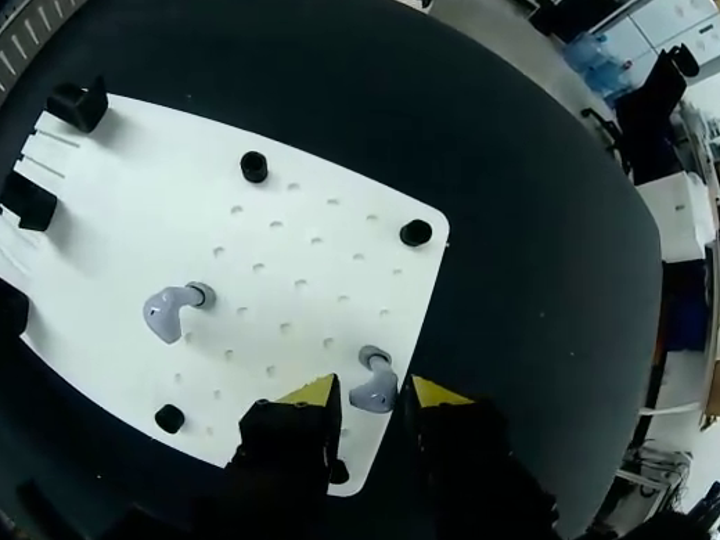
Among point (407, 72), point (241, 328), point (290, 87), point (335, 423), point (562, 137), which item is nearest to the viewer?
point (335, 423)

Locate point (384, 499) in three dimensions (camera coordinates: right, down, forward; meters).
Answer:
(0.012, 0.132, 0.130)

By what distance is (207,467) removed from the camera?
0.11m

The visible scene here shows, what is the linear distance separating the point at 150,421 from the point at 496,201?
23.1 cm

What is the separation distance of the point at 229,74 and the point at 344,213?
11.5 centimetres

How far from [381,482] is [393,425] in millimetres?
38

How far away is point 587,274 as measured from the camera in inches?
7.32

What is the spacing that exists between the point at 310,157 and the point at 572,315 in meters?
0.21

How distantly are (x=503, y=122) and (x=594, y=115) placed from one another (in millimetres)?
2232

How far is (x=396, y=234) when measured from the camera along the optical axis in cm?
13.9

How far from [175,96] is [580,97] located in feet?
8.37

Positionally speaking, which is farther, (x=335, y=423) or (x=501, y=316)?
(x=501, y=316)

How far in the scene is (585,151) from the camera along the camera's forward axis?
8.13 inches

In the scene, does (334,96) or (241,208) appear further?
(334,96)

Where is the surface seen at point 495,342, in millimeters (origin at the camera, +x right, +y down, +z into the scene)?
(79, 43, 156)

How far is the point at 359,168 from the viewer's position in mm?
146

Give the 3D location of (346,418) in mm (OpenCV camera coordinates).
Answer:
(-7, 70, 124)

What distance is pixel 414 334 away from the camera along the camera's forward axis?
0.14 meters

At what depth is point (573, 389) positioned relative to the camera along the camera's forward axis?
0.17 m

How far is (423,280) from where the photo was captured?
5.51 inches

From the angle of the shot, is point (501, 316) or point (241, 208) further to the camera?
point (501, 316)

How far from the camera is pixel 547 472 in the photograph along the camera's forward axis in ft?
0.53

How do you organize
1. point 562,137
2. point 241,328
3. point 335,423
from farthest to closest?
point 562,137
point 241,328
point 335,423
